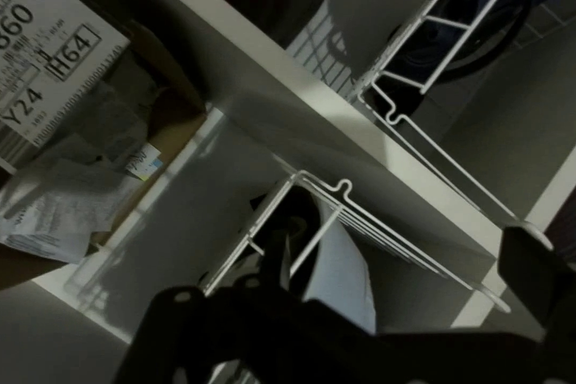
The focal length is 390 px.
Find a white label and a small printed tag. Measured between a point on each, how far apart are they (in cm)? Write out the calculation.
White label: pixel (46, 74), depth ~ 22.4 cm
Small printed tag: pixel (145, 163), depth ~ 50.9 cm
Difference in the image plane ~ 7.6 cm
Depth difference = 50.9 - 22.4 = 28.5 cm
Distance = sqrt(difference in the image plane**2 + depth difference**2) = sqrt(7.6**2 + 28.5**2) = 29.5 cm
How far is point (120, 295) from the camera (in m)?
0.526
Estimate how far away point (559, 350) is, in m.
0.079
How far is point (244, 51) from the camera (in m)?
0.250
